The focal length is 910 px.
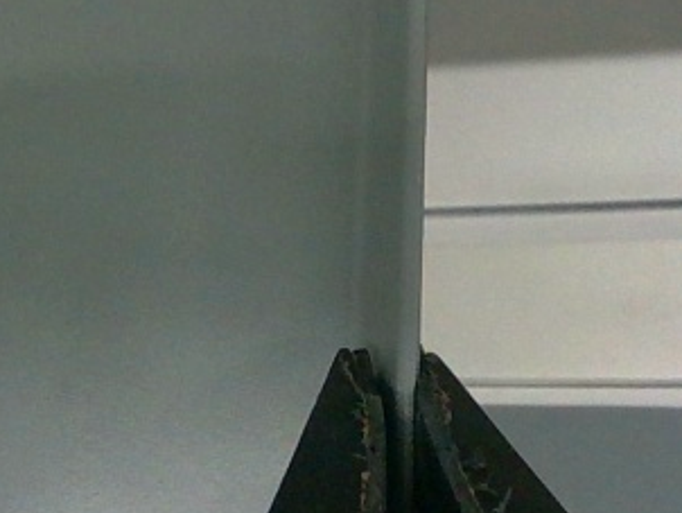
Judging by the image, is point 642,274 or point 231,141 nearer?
point 231,141

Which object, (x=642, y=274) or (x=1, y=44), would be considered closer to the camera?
(x=1, y=44)

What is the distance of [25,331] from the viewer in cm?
12.2

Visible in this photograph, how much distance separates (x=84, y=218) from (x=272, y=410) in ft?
0.125

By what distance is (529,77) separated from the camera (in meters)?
0.618

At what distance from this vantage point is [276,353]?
11.3cm

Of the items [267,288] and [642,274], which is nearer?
[267,288]

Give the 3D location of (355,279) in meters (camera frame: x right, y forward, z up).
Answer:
(0.002, 0.107, -0.002)

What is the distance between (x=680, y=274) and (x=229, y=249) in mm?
763

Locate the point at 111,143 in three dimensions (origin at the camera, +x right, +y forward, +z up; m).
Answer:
(-0.032, 0.126, 0.016)

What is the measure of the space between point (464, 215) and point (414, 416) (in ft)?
1.661

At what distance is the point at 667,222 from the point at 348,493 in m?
0.541

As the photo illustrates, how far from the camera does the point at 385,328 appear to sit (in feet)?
0.301

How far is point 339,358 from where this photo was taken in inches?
3.69

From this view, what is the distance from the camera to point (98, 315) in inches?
4.72

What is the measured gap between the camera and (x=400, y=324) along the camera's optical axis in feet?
0.299

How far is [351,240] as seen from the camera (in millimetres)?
111

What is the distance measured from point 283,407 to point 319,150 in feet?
0.109

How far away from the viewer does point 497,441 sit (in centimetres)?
8.4

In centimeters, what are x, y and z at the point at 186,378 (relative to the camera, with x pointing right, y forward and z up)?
(-2.0, 11.5, -1.5)

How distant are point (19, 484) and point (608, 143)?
0.530 meters
